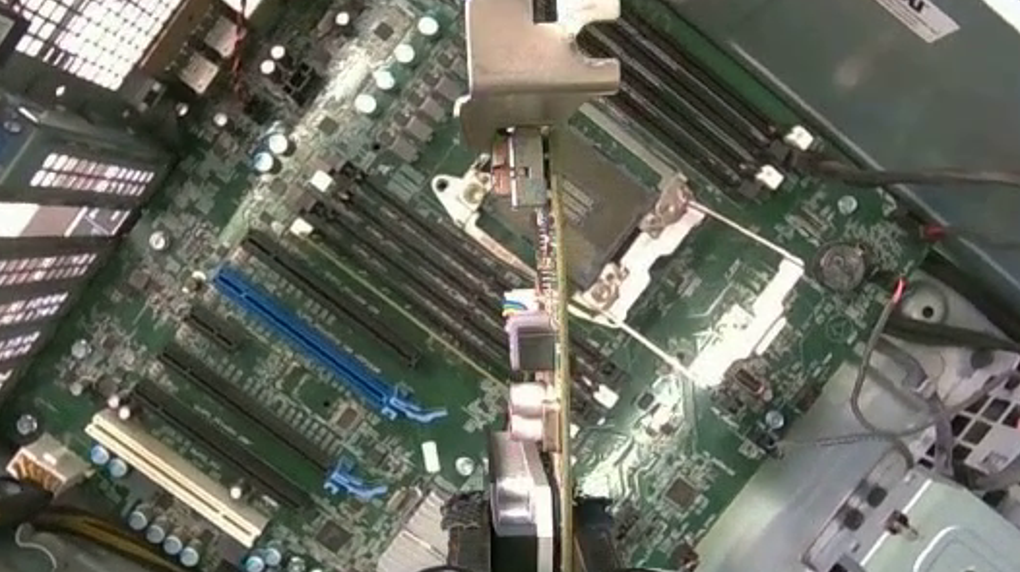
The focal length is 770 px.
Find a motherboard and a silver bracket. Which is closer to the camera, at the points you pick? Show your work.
Motherboard: at (278, 375), depth ≈ 33.2 cm
Silver bracket: at (532, 76), depth ≈ 12.9 cm
Comparison: 12.9 < 33.2
Closer: silver bracket
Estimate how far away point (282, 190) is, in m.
0.324
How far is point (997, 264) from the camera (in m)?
0.330
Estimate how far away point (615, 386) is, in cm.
33.1
